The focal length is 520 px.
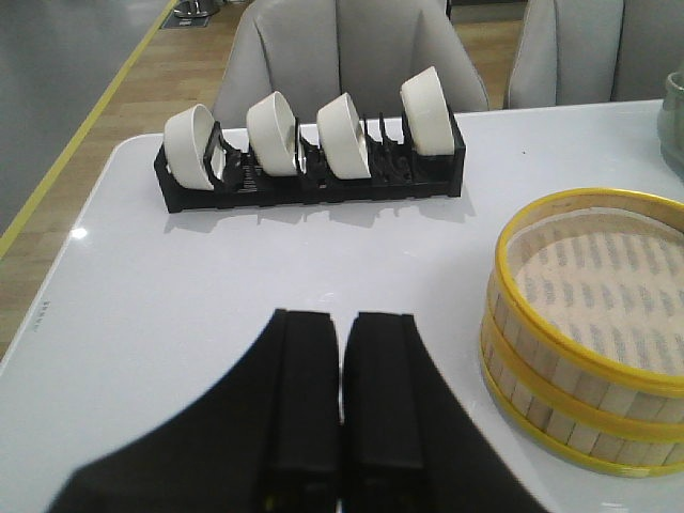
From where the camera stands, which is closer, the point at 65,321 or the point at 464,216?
the point at 65,321

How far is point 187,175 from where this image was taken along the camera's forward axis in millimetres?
680

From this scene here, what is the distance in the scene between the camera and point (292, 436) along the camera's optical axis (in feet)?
0.253

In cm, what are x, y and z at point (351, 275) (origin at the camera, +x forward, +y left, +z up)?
(61.3, -1.0, -5.0)

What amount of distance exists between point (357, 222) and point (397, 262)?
89mm

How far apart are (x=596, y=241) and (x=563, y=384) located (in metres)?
0.170

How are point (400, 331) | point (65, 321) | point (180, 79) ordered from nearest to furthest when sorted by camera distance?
point (400, 331) → point (65, 321) → point (180, 79)

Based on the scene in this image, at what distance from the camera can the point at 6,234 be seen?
195.7 cm

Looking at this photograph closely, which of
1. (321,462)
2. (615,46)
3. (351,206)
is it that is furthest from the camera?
(615,46)

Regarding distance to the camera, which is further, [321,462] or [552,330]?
[552,330]

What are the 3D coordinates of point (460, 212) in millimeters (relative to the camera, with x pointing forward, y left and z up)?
(690, -154, 27)

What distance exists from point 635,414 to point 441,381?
34.9cm

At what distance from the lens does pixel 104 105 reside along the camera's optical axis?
2759 mm

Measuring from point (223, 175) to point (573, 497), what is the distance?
547mm

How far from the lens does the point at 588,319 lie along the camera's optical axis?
0.431 m

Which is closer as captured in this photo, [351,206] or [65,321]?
[65,321]

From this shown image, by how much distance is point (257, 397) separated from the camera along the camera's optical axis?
81 mm

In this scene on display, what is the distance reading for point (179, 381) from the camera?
512 millimetres

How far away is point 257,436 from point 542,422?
42.1 cm

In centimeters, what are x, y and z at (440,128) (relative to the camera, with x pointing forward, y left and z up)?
(65.0, -12.1, 12.9)

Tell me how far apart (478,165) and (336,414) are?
0.724m

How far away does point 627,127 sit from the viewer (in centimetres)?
82.4

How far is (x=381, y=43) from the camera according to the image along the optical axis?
95.1 centimetres
